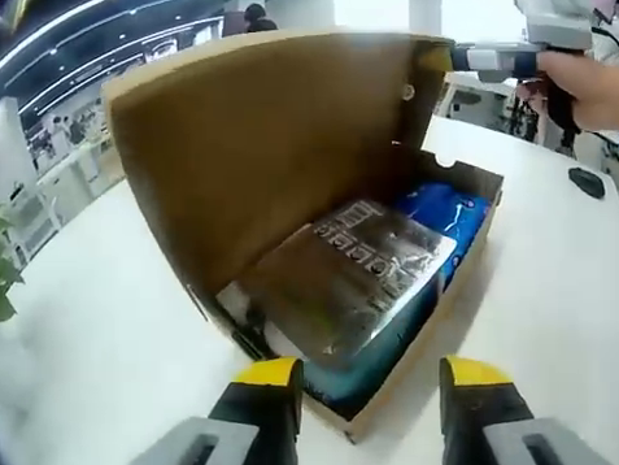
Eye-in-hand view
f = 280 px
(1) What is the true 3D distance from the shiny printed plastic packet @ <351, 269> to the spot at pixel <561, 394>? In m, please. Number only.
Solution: 0.232
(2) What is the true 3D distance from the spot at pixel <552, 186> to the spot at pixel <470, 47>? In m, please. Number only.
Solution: 0.378
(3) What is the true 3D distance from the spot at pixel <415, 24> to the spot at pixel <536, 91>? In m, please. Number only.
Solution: 4.959
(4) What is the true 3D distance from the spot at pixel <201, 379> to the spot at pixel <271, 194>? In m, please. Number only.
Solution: 0.189
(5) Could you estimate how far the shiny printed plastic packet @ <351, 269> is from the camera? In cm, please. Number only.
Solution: 21.6
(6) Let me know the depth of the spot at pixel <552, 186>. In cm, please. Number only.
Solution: 36.3
